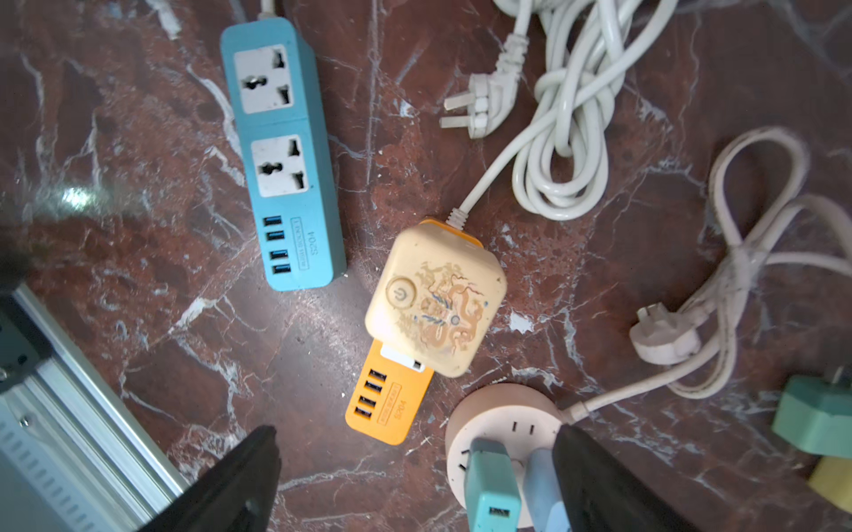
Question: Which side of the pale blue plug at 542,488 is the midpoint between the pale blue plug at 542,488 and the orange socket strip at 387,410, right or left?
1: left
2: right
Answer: 1

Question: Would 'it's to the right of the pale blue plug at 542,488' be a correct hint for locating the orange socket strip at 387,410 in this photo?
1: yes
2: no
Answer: 2

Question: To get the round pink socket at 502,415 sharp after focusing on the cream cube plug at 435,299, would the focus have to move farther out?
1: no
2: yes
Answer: 2

